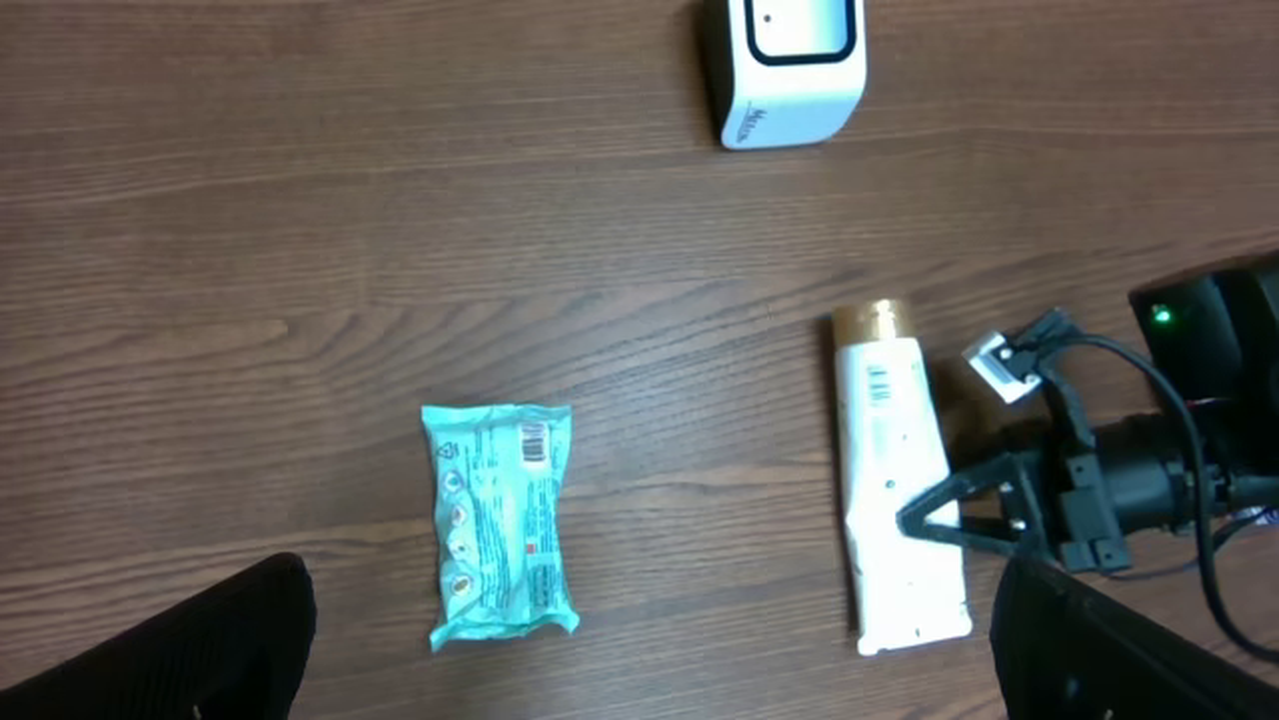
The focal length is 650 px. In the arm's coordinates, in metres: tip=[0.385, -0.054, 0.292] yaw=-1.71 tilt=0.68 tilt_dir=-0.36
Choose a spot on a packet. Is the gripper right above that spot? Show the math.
Packet: pixel (500, 443)
Where the gripper would land: (550, 522)
Offset right in the image ≈ -0.030 m
Offset up in the image ≈ 0.044 m
Image right, in the arm's axes = (cos(yaw), sin(yaw)) = (cos(-1.71), sin(-1.71)) = (-0.139, -0.990)
Image up, in the arm's axes = (-sin(yaw), cos(yaw)) = (0.990, -0.139)
Move = offset right · image right + offset up · image up = -0.030 · (-0.139, -0.990) + 0.044 · (0.990, -0.139) = (0.048, 0.024) m
Goal = tip + move = (0.385, -0.054) + (0.048, 0.024) = (0.433, -0.030) m
Distance to move = √(0.048² + 0.024²) = 0.054 m
Lined up (within 0.02 m)? 0.054 ≥ 0.02, so no
